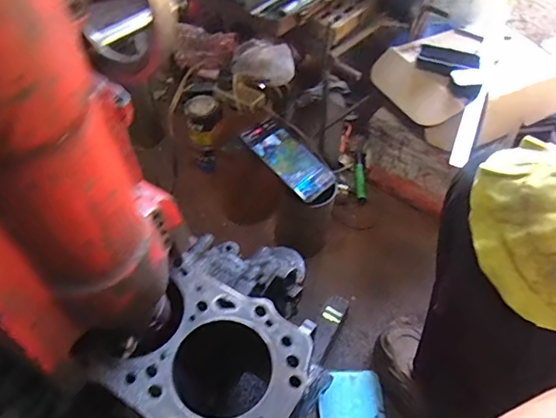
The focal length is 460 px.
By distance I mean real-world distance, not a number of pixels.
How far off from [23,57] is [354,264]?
28.36 inches

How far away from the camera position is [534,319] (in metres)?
0.35

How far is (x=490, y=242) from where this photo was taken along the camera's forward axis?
35.7cm

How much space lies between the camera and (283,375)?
42.2 cm

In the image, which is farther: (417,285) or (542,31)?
(542,31)

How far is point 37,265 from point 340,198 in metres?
0.70

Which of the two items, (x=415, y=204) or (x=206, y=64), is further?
(x=206, y=64)

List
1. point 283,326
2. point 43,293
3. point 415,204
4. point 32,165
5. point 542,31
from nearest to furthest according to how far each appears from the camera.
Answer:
1. point 32,165
2. point 43,293
3. point 283,326
4. point 415,204
5. point 542,31

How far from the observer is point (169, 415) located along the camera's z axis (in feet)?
1.32

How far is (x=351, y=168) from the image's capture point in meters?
0.98

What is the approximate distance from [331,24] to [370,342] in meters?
0.52

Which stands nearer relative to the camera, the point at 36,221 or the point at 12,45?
the point at 12,45

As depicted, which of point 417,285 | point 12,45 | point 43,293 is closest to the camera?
point 12,45

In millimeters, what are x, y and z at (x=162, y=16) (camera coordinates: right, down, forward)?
(-77, -129, 308)

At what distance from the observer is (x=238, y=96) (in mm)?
865

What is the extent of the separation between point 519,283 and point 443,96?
49.2 centimetres

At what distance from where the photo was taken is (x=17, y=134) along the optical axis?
0.22m

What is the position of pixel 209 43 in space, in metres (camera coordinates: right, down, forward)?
(-0.159, -0.383, 1.062)

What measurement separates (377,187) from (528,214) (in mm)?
589

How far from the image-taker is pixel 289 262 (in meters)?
0.69

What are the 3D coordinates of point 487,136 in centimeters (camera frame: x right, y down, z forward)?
(35.8, -12.4, 78.0)

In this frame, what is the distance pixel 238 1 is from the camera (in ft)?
2.26

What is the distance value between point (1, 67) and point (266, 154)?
22.26 inches
